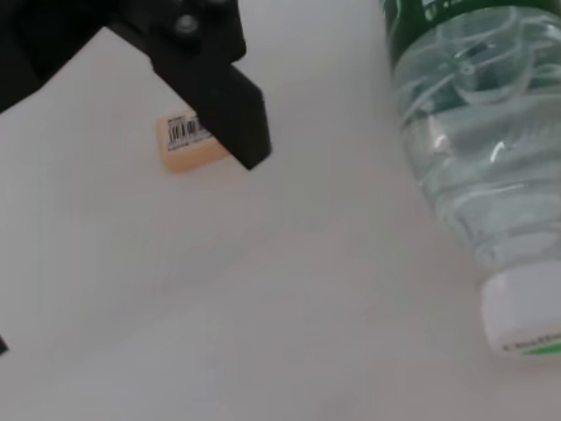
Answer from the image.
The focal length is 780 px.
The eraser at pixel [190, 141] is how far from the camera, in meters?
About 0.306 m.
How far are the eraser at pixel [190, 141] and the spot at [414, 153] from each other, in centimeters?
About 9.8 cm.
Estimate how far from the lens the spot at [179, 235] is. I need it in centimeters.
About 30.3 cm.
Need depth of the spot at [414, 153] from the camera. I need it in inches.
About 9.7 in.
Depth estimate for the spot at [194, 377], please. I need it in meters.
About 0.272 m.
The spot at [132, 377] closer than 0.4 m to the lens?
Yes.
